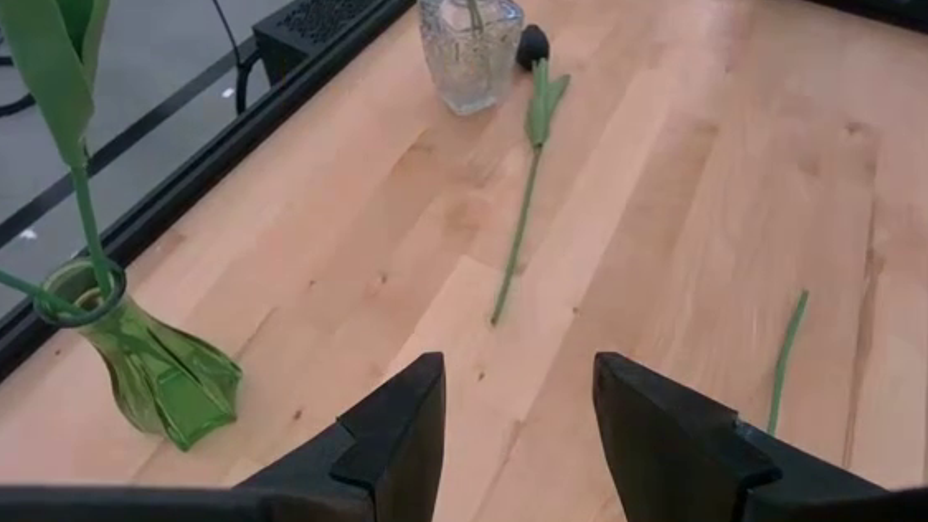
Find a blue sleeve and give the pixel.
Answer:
no blue sleeve visible
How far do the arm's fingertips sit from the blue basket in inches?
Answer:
can't see any blue basket
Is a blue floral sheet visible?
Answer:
no
